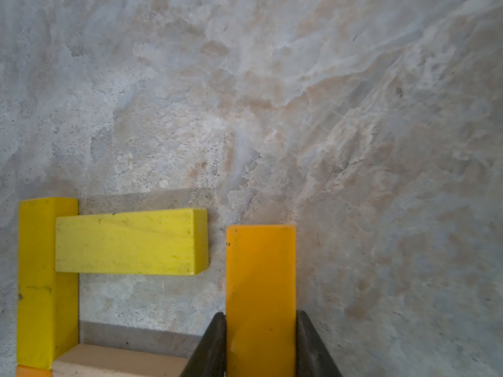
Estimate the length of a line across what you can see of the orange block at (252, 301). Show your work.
Actual size ≈ 2.7 cm
Edge pixels: (226, 301), (295, 301)
Size in pixels = 295 − 226 = 69 px
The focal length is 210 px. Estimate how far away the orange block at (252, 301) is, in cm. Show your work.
Distance = focal length × actual size / size in pixels = 210 × 2.7 / 69 = 8.2 cm
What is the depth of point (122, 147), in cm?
13.2
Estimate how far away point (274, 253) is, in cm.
8.3
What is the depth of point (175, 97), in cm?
12.3
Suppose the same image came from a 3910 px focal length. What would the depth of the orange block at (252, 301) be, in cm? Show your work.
Distance = focal length × actual size / size in pixels = 3910 × 2.7 / 69 = 153.0 cm
